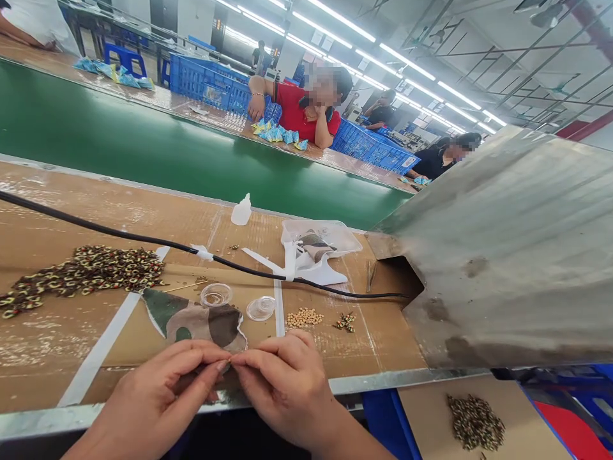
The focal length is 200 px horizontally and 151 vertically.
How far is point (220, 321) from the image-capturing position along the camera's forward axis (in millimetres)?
262

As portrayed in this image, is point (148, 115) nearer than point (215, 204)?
No

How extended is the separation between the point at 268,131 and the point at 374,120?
310.8cm

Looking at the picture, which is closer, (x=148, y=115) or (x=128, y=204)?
(x=128, y=204)

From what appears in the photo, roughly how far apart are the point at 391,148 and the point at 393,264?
1.295m

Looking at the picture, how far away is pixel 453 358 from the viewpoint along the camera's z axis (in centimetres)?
32.6

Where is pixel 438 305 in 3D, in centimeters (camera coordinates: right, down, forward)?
(23.4, 17.7, 36.6)

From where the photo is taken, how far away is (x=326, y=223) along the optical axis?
0.491 meters

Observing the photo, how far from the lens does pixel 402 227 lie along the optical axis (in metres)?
0.491

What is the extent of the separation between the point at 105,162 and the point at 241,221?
805mm

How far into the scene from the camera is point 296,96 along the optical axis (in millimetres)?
1107

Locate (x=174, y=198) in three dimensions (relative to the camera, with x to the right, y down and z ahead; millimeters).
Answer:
(-267, -84, 401)

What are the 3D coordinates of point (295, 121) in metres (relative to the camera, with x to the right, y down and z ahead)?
(-0.064, -0.817, 1.152)

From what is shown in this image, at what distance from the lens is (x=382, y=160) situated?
4.876ft

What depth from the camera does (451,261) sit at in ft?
1.215

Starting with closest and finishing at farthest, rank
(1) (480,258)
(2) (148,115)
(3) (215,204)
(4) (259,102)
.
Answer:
(1) (480,258), (3) (215,204), (2) (148,115), (4) (259,102)

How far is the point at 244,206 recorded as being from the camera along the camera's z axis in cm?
38.7

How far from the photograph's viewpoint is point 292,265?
1.093ft

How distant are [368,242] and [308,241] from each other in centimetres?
25.4

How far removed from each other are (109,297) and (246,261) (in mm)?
185

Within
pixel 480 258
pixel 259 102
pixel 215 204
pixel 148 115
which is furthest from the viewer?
pixel 259 102

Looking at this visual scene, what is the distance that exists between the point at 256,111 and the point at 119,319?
1167mm

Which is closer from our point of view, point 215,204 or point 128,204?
point 128,204
